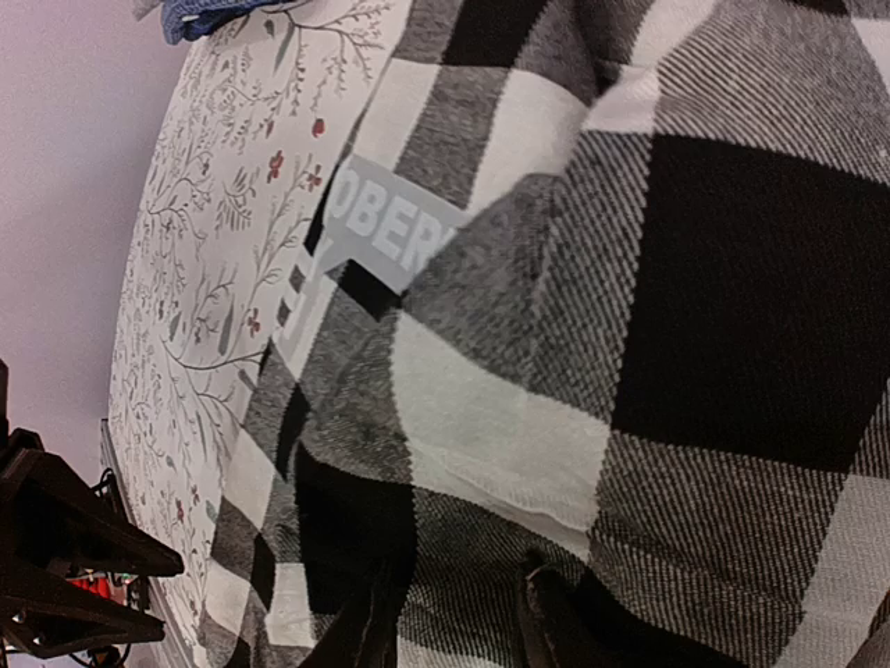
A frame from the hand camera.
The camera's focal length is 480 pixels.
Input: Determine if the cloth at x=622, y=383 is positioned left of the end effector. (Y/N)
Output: N
